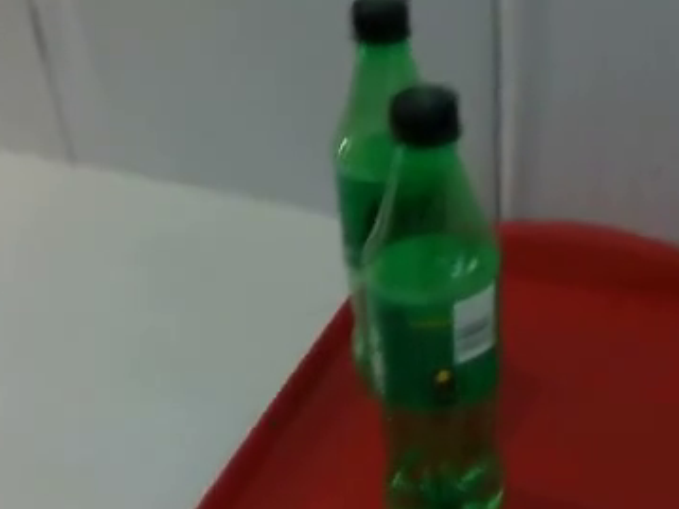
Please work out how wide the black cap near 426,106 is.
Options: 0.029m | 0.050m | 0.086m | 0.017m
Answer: 0.029m
